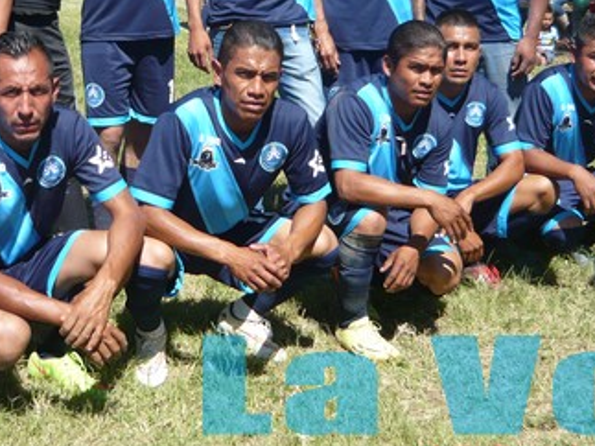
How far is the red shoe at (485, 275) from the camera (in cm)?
386.0
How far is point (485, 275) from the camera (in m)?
3.810
